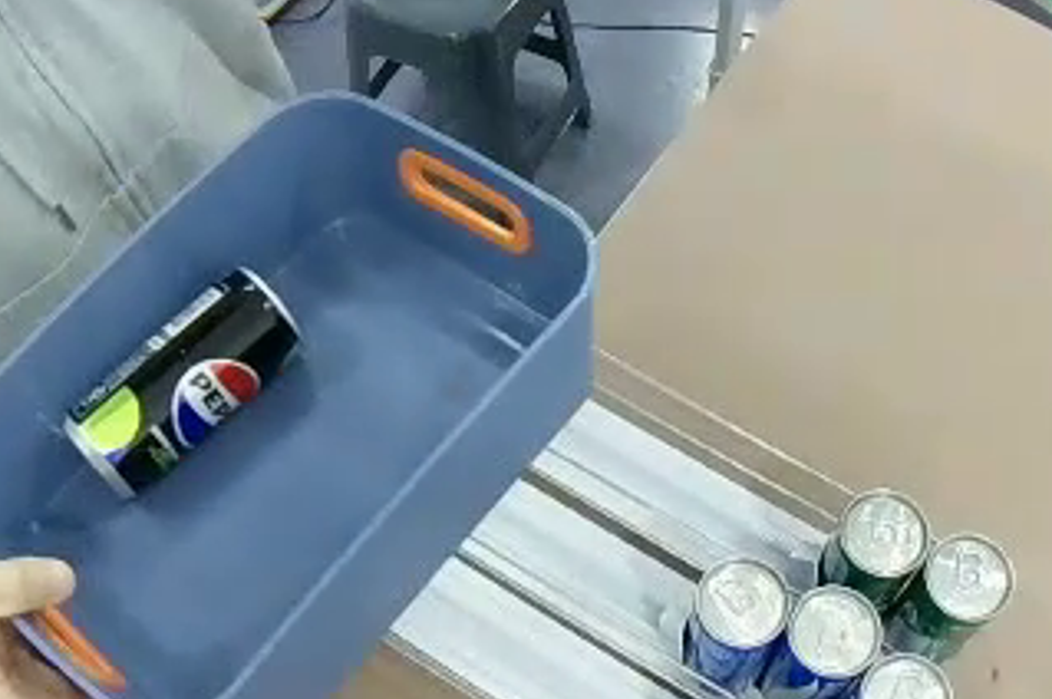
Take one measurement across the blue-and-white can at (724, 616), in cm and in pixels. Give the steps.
Real size ≈ 4.7 cm
Edge pixels: (697, 603), (774, 641)
Apparent size = √((774 − 697)² + (641 − 603)²) = 86 px
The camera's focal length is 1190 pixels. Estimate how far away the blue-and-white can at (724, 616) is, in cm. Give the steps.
Distance = focal length × real size / apparent size = 1190 × 4.7 / 86 = 65.0 cm
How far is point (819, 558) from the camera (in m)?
0.781
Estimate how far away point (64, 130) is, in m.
0.546
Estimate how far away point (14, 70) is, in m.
0.508
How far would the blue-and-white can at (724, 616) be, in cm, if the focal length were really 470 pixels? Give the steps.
Distance = focal length × real size / apparent size = 470 × 4.7 / 86 = 25.7 cm
